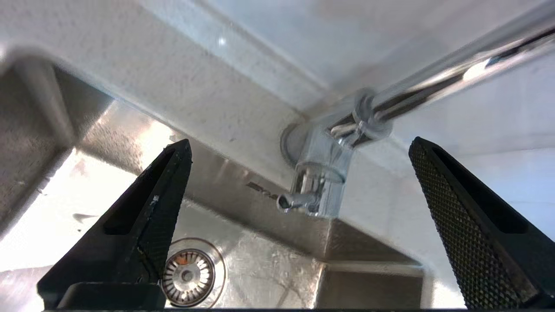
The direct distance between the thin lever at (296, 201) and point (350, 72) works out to 14 centimeters.
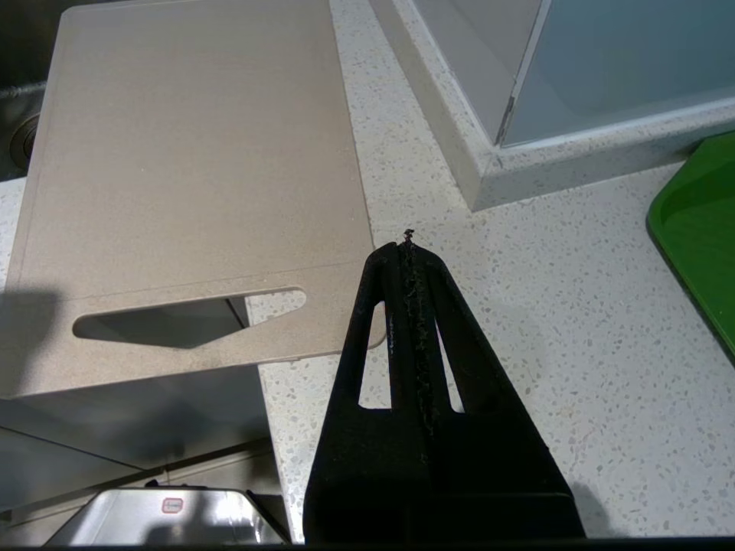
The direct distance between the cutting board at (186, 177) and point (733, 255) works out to 39 centimeters.
